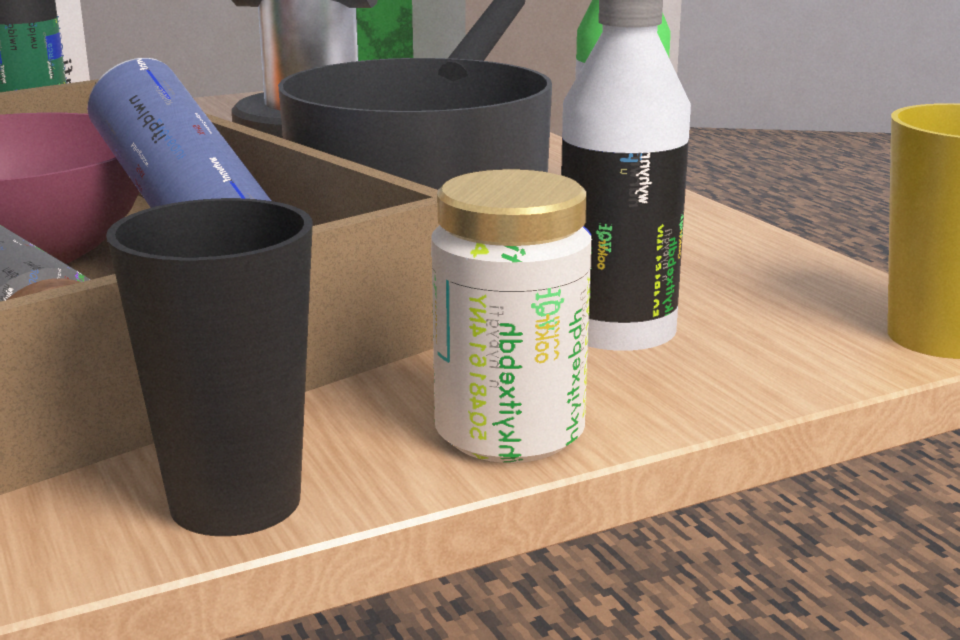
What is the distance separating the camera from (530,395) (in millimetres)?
485

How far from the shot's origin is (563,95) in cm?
231.5

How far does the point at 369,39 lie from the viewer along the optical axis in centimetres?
346.6

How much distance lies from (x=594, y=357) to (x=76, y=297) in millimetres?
250

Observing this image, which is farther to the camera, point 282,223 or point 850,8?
point 850,8

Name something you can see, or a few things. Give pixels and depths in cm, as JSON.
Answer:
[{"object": "jar", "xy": [510, 313], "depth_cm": 47.1}, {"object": "cup", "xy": [220, 353], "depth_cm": 41.5}]

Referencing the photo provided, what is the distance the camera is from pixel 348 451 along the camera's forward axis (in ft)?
1.679

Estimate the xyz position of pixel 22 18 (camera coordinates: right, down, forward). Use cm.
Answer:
(-32.0, -21.1, 85.1)

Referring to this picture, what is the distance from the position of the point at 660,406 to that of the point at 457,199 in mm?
148

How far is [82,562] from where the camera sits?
435mm

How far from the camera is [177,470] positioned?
44.2 cm

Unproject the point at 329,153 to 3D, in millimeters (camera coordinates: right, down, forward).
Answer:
(-87, -96, 705)

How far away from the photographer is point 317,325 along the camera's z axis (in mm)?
559

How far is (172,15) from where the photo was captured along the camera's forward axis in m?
3.931

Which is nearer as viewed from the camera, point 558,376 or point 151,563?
point 151,563

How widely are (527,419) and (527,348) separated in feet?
0.102

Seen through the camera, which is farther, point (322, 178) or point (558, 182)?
point (322, 178)

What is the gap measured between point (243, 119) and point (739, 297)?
45.1 centimetres
